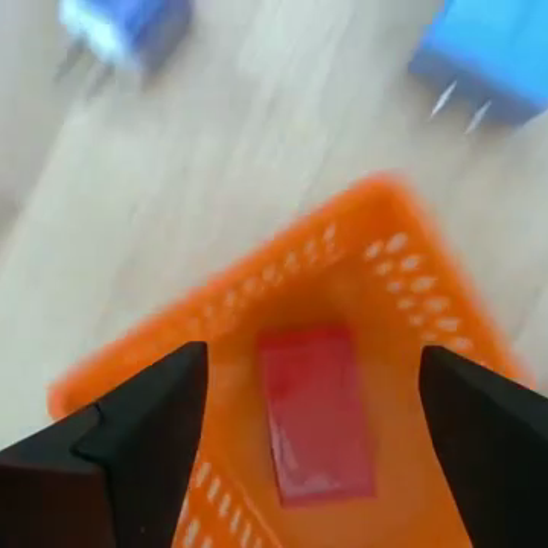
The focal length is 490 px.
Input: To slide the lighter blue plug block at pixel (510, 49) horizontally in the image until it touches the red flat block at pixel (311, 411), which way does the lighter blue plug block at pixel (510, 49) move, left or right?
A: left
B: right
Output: A
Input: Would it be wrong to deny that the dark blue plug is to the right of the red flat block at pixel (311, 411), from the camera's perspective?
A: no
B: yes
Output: A
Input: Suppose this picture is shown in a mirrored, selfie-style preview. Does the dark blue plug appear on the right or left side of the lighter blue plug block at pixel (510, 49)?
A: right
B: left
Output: A
